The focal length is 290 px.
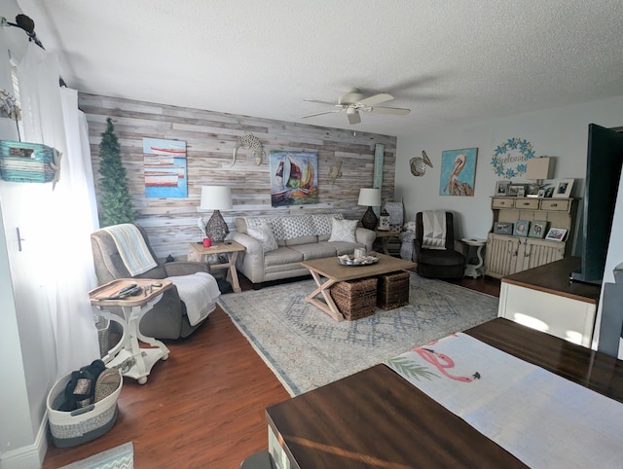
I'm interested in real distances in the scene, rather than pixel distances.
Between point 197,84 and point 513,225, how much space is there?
436 cm

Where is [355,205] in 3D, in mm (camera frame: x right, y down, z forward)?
(854, -554, 5684)

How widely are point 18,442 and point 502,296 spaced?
2.65 m

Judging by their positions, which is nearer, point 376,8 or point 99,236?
point 376,8

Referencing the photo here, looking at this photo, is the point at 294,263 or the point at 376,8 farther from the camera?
the point at 294,263

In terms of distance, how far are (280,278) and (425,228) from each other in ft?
8.14

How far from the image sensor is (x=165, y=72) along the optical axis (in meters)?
2.71

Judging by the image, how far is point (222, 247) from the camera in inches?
148

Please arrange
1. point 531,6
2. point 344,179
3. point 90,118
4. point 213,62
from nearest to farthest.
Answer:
1. point 531,6
2. point 213,62
3. point 90,118
4. point 344,179

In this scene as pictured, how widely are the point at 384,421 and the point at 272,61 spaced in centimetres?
259

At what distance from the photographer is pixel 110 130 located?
136 inches

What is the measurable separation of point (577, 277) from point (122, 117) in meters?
4.58

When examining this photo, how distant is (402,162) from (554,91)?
2873mm

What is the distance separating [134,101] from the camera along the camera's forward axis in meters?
3.65

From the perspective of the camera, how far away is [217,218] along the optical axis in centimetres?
402

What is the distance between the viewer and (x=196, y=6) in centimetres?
172

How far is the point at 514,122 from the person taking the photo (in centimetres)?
406

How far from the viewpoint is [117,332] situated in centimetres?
275

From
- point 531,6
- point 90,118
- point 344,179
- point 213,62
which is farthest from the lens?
point 344,179

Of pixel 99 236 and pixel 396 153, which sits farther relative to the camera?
pixel 396 153

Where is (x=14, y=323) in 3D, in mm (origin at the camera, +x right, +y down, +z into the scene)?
(-1386, 415, 1373)

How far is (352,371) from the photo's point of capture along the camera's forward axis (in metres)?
2.17

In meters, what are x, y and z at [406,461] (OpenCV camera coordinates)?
(0.18, 0.43, 0.56)
